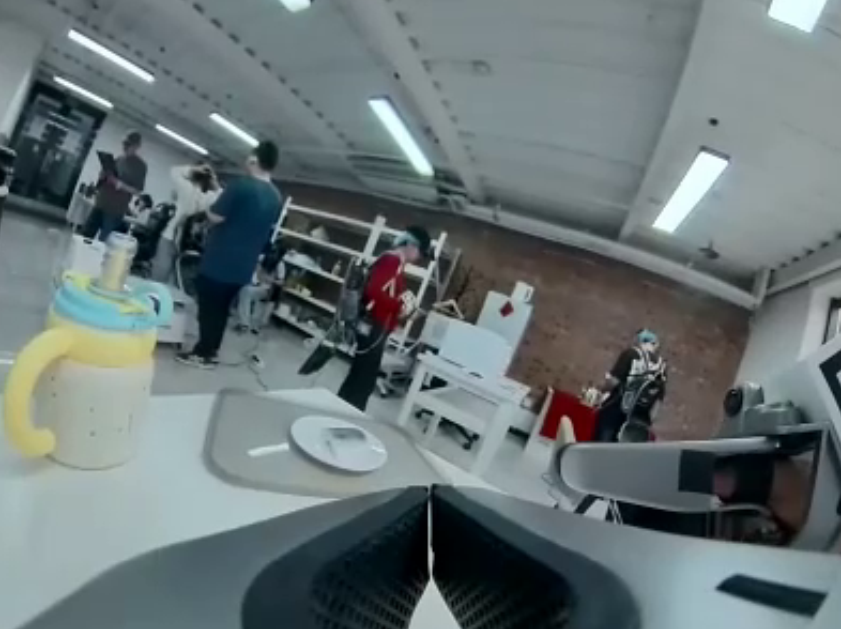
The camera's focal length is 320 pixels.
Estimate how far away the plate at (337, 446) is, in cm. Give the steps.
Real span: about 15.3 cm
Opposite edges: (290, 432), (386, 456)
Span in the image = sqrt((386 - 290)^2 + (456 - 432)^2) = 99 px
Depth = focal length * real span / span in the image = 320 * 15.3 / 99 = 49.5 cm
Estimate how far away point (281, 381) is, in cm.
260.6
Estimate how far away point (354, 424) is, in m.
0.595
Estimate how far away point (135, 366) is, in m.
0.237
